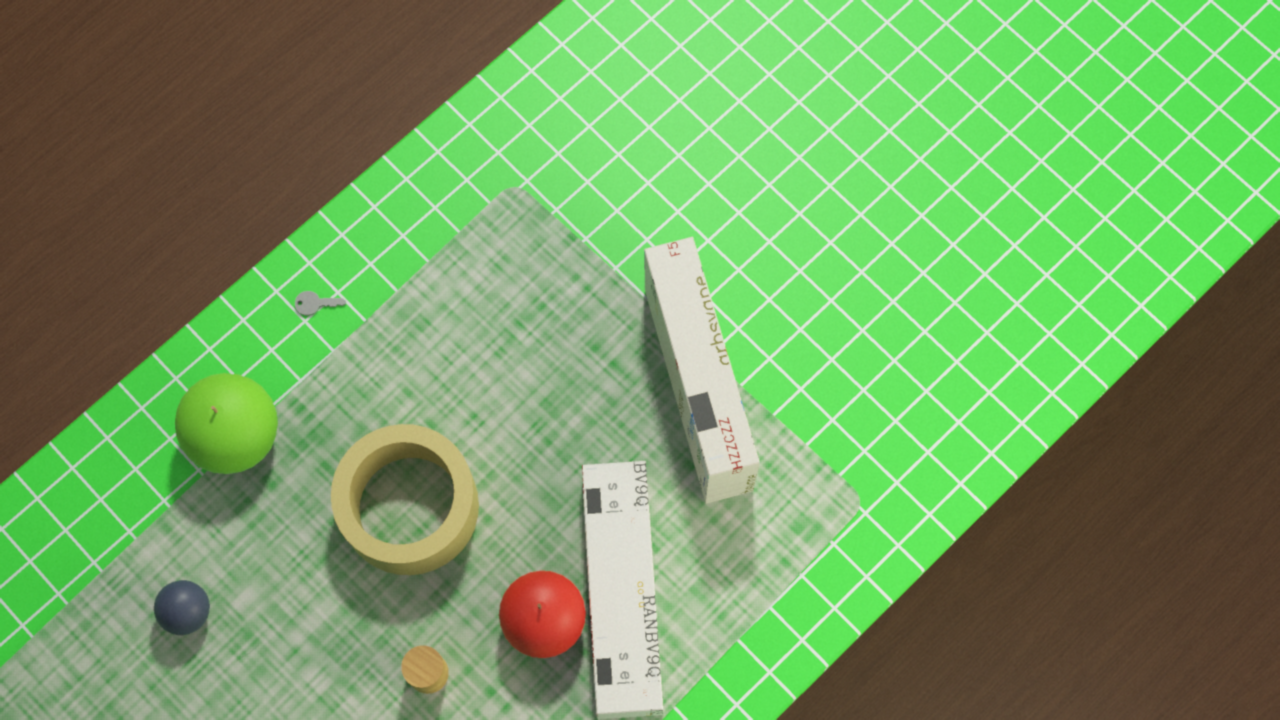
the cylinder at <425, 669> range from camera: 1.32m
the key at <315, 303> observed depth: 1.44m
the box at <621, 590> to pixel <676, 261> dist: 0.24m
